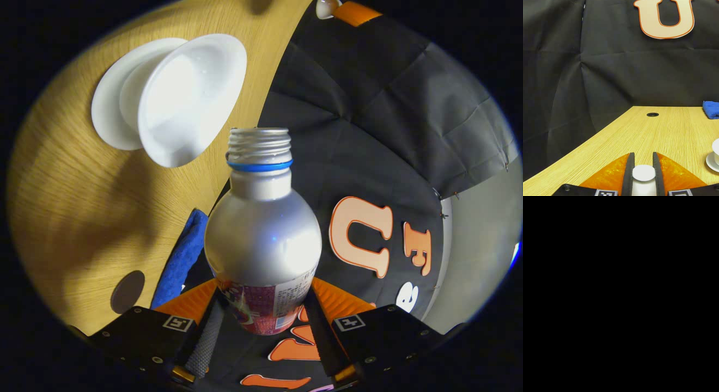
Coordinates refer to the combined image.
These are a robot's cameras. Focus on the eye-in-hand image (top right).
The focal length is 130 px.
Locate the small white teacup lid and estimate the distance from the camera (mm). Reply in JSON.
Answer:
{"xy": [644, 183], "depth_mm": 84}

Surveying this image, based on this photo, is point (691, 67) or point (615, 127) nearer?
point (615, 127)

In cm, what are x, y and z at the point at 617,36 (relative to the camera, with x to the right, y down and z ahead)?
(-2.9, -37.0, 63.7)

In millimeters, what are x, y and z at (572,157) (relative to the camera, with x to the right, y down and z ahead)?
(-118, 155, 266)

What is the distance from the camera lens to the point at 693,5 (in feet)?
1.406

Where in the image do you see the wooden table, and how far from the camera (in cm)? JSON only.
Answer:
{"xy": [673, 134], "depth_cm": 37.1}

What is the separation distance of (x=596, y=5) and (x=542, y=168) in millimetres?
997

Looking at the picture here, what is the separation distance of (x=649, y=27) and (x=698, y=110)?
53.1cm

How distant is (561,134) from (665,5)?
887 millimetres

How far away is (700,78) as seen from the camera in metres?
0.553

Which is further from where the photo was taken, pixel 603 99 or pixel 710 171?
pixel 603 99

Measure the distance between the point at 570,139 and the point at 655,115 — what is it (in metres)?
0.441

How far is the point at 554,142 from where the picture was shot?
0.514 meters

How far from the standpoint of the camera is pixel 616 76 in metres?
0.701

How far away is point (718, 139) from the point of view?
0.647 ft

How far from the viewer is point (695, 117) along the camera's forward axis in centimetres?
47.5

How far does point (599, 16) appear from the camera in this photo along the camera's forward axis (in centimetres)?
61.8

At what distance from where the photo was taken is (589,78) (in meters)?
0.715

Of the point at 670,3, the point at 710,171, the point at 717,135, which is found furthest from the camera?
the point at 670,3
